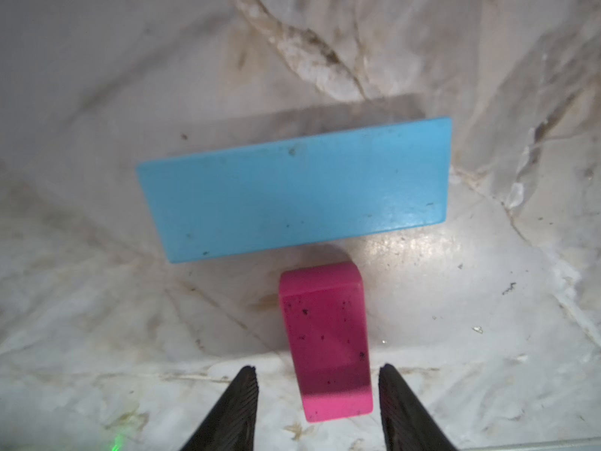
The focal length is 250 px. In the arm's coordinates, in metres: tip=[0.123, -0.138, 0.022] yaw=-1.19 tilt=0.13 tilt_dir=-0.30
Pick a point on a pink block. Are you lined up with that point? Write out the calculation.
Pink block: at (324, 324)
Where the gripper would land: (319, 377)
Gap right in the picture ~ 0.002 m
Gap up in the picture ~ 0.023 m
Picture right, in the arm's axes = (cos(yaw), sin(yaw)) = (cos(-1.19), sin(-1.19)) = (0.372, -0.928)
Picture up, in the arm's axes = (-sin(yaw), cos(yaw)) = (0.928, 0.372)
Move = gap right * picture right + gap up * picture up = 0.002 * (0.372, -0.928) + 0.023 * (0.928, 0.372) = (0.022, 0.007) m
Goal = tip + move = (0.123, -0.138) + (0.022, 0.007) = (0.145, -0.131) m
Distance to move = sqrt(0.022**2 + 0.007**2) = 0.023 m
Lined up (within 0.02 m)? 0.023 >= 0.02, so no
